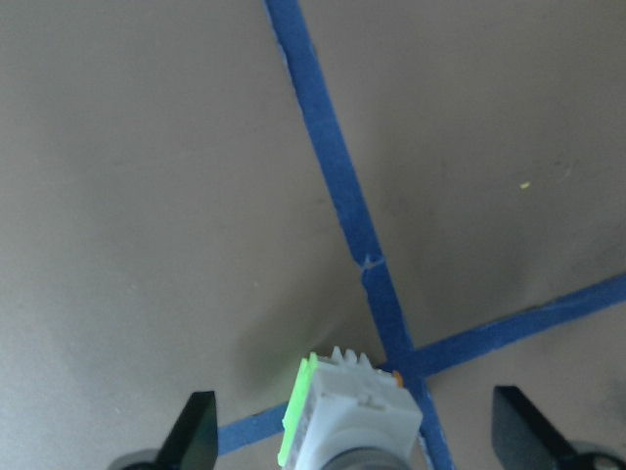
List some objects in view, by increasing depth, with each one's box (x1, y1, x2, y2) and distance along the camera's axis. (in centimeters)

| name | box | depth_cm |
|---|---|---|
| blue tape | [265, 0, 413, 360] | 13.5 |
| blue tape | [218, 403, 287, 456] | 15.4 |
| blue tape | [403, 275, 626, 377] | 15.8 |
| blue tape | [405, 376, 455, 470] | 16.2 |

